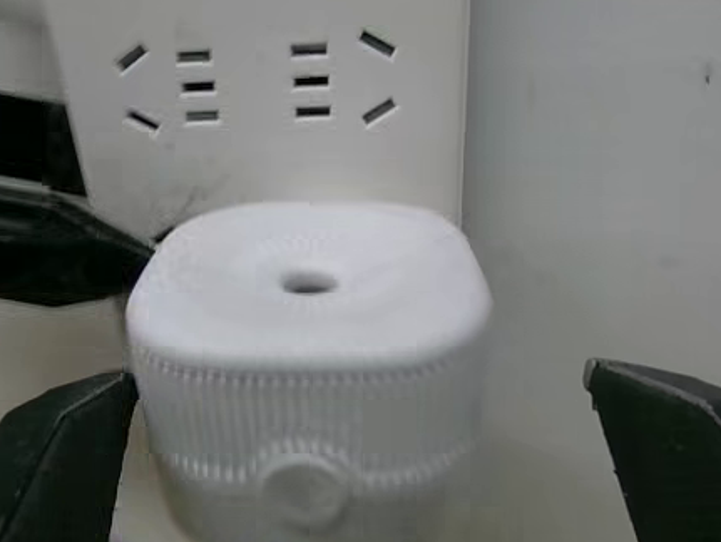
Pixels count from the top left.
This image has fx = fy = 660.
Compute the norm of the vector from the surface at column 414, row 96 to the surface at column 219, row 161.
approx. 4.0 cm

Which one's further back, the surface at column 44, row 479 or the surface at column 644, row 131?
the surface at column 644, row 131

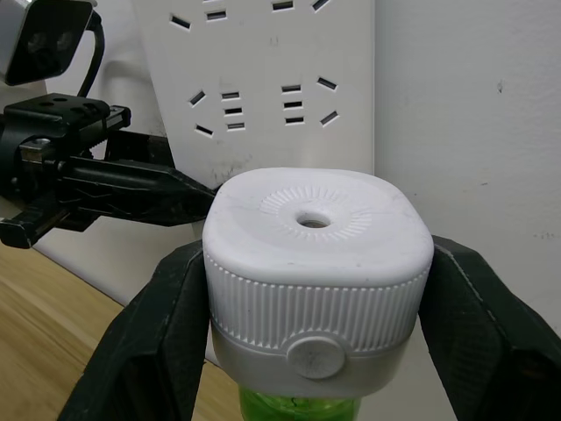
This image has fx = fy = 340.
Compute the norm of the vector from the surface at column 73, row 225 to the surface at column 167, row 63.
approx. 9.3 cm

Which one's further back, the surface at column 73, row 225 or the surface at column 302, row 303?
the surface at column 73, row 225

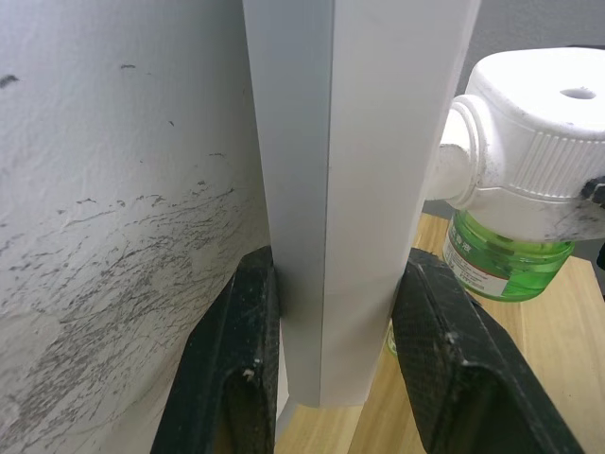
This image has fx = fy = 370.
Compute the norm of the vector from the surface at column 153, row 186 to the surface at column 23, row 120.
approx. 2.7 cm

